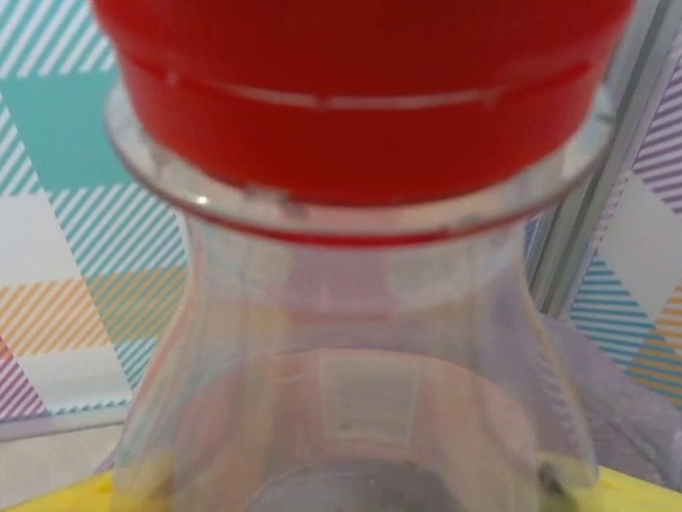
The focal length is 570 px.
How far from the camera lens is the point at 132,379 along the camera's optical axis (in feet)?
1.869

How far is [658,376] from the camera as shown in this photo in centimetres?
44.9

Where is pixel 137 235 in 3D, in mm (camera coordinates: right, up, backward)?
(-163, 16, -453)

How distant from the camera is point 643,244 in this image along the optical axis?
44.7 cm

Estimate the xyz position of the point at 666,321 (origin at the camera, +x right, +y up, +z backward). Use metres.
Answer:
(0.253, -0.051, -0.432)

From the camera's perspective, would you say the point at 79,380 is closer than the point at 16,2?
No

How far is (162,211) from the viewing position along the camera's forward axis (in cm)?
44.3

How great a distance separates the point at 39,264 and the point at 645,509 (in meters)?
0.478

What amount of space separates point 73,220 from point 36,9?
0.514 feet

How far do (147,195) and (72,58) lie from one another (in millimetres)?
111

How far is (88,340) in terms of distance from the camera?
1.710 ft

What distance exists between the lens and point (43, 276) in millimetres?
462

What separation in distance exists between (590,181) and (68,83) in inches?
15.66

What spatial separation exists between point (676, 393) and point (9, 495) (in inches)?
22.69

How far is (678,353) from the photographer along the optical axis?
0.424m

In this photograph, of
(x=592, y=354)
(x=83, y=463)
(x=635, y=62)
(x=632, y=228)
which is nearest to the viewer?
(x=592, y=354)

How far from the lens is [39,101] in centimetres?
36.6

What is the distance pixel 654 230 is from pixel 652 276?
1.45 inches

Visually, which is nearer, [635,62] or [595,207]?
[635,62]

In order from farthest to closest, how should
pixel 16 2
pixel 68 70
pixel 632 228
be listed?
1. pixel 632 228
2. pixel 68 70
3. pixel 16 2

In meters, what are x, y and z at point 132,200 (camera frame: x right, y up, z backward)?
(-0.158, 0.042, -0.430)

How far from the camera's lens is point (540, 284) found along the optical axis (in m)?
0.560

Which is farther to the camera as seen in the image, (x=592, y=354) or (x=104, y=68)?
(x=104, y=68)
